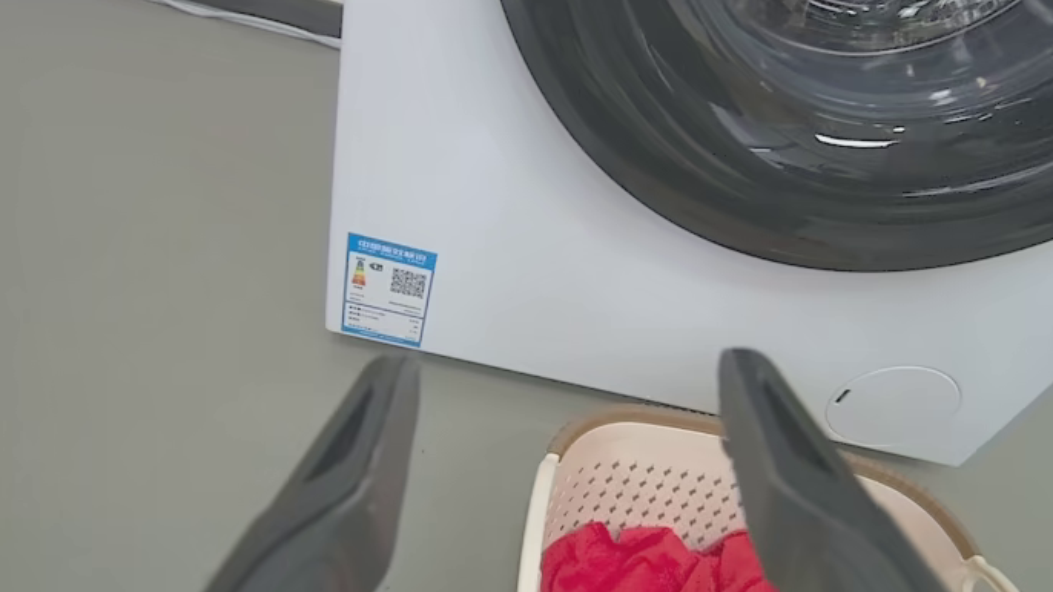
1. State which way the white washing machine at column 860, row 22 must move sideways for it to be horizontally centred in the photo.
Left
2. Direction check: does moving the blue-bordered label to the white washing machine at column 860, row 22 mean going left or right in the image?
Right
3. Which horizontal direction does the blue-bordered label take toward the laundry basket at column 634, row 471 in this image, right or left?
Right
4. Assess: is the blue-bordered label too wide for a finger spread of 20 centimetres? (yes/no)
No
5. Relative to the laundry basket at column 634, row 471, is the blue-bordered label up or down in the image?
Up
6. Direction in the image for moving the laundry basket at column 634, row 471 to the white washing machine at column 860, row 22? Answer up or down.
Up
